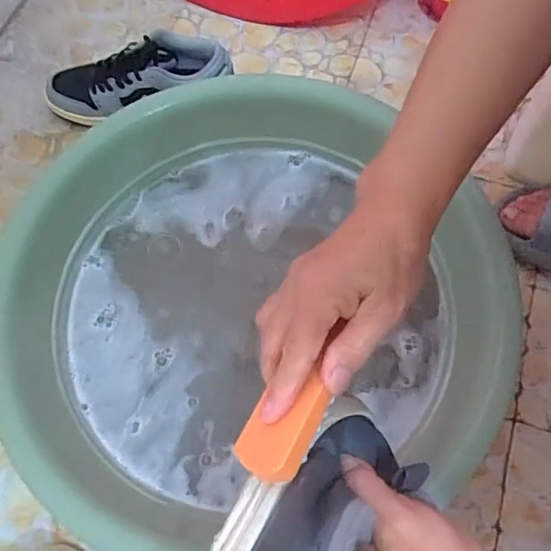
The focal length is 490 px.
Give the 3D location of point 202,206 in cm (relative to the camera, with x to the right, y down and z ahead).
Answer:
(-8.1, -7.6, 54.4)

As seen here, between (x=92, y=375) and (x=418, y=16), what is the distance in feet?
2.272

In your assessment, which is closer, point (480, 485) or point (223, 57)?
point (480, 485)

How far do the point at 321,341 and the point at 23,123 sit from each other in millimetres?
618

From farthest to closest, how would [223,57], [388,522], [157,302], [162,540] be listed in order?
1. [223,57]
2. [157,302]
3. [162,540]
4. [388,522]

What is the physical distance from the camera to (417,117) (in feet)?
0.979

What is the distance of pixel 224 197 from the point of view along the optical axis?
0.549m

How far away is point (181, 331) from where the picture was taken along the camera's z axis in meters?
0.487

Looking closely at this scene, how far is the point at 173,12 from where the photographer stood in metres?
0.756

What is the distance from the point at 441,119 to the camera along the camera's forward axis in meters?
0.296

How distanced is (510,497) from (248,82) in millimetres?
504

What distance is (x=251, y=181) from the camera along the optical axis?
21.89 inches

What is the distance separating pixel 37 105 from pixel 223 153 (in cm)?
33.0

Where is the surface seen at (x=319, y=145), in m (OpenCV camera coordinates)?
(0.049, -0.144, 0.550)

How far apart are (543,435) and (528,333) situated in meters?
0.113

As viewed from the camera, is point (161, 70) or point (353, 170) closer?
point (353, 170)

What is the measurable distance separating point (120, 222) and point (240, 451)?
32.8cm

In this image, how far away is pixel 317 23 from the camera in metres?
0.748

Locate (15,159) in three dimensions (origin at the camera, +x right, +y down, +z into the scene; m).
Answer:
(-0.357, -0.158, 0.678)

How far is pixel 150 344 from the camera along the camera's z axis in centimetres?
48.5

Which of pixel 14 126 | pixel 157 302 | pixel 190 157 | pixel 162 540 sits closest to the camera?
pixel 162 540

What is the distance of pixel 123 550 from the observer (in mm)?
351
